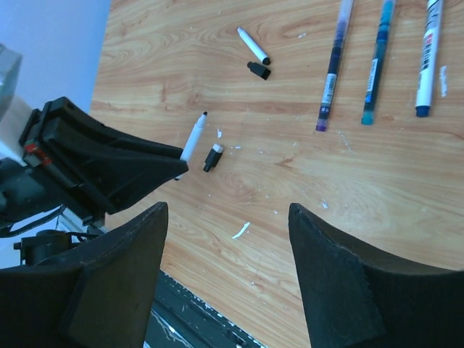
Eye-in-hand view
> Copying the photo's arrangement of the black cap at (257, 69) and the teal pen at (373, 77) onto a shelf, which side would the teal pen at (373, 77) occupy, right or left? Answer in JSON.
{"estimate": "right"}
> In the camera image, which one lacks the other on its left side: the white pen at (251, 45) or the teal pen at (373, 77)? Answer in JSON.
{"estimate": "the white pen"}
